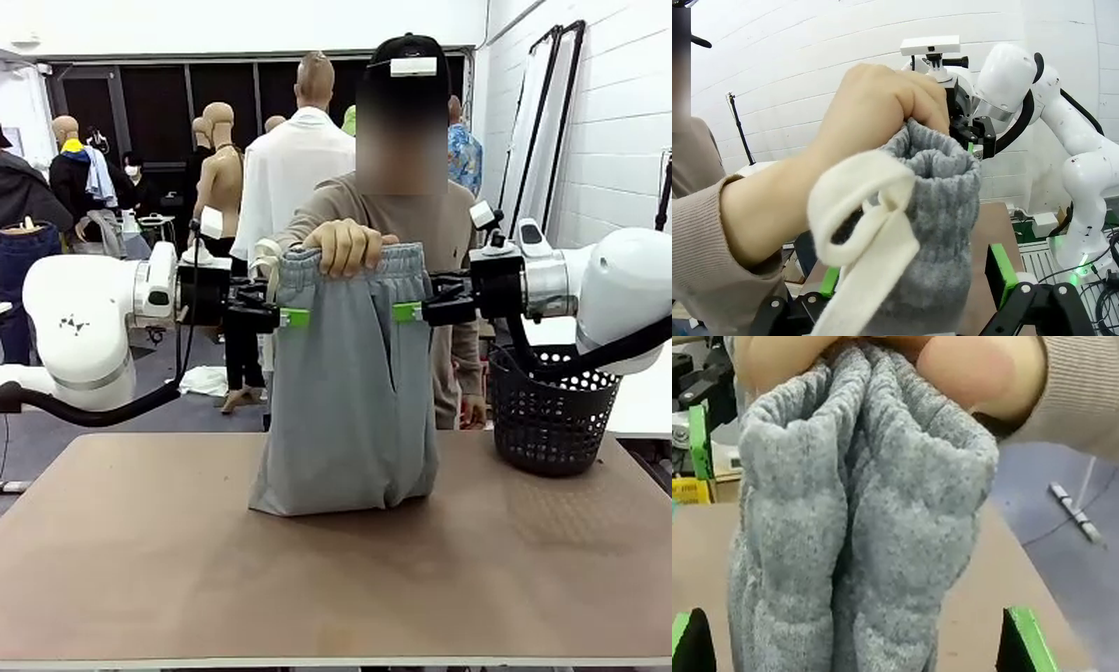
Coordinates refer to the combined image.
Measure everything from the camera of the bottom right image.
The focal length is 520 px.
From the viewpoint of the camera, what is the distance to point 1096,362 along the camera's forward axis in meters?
0.235

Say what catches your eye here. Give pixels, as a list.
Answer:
- grey cloth (850, 550)

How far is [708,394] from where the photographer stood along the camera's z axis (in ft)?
0.826

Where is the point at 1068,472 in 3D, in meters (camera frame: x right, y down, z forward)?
(1.033, -0.179, 2.981)

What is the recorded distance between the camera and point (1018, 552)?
85.7cm

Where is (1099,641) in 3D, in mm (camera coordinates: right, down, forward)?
(804, 541, 1888)

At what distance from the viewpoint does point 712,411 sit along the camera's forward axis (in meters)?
0.257

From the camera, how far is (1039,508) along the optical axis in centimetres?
264.0

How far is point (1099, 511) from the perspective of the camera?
266.7cm

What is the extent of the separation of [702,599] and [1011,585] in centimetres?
46.0

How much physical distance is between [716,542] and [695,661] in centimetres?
72.2

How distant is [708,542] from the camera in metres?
0.799

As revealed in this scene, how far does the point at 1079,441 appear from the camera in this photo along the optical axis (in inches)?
10.65
